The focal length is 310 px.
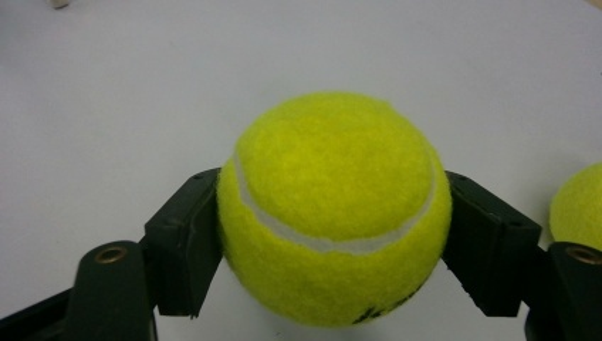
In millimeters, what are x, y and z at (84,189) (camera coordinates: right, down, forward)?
(-122, 11, 172)

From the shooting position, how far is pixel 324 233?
6.7 cm

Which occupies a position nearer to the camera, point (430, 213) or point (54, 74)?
point (430, 213)

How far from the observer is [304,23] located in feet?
0.77

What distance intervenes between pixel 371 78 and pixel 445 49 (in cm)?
6.8

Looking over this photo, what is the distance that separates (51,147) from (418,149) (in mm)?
205

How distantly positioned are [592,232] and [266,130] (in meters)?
0.16

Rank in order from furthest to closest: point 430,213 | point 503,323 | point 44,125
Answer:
point 44,125, point 503,323, point 430,213

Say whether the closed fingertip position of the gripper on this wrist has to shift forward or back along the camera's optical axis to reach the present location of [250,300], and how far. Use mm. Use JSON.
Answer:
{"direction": "forward", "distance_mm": 43}

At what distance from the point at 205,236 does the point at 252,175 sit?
0.02 meters

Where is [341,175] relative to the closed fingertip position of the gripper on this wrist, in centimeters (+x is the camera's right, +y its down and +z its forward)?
(0.1, -0.5, -4.2)

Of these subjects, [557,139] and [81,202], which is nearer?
[81,202]

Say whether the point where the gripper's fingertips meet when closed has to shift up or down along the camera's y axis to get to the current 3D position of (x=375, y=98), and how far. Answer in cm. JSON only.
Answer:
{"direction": "up", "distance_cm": 5.5}

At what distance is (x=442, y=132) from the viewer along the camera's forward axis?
20.2cm

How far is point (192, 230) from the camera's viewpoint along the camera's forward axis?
0.07 metres

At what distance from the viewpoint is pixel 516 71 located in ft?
0.75

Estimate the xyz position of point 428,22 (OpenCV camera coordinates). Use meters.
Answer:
(0.101, -0.117, 0.243)

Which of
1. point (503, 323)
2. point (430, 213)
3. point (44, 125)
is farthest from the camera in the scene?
point (44, 125)

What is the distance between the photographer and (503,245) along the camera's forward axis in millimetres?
69

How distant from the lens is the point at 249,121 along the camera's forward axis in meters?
0.20

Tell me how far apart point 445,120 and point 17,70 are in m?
0.28

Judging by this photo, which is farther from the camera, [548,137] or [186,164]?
[548,137]

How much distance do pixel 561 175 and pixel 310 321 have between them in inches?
8.14

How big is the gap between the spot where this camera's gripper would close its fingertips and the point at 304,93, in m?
0.11

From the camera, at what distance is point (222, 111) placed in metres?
0.20

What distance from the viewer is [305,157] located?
73 mm

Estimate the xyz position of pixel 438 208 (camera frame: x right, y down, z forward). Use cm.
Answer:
(3.3, 0.9, 7.4)
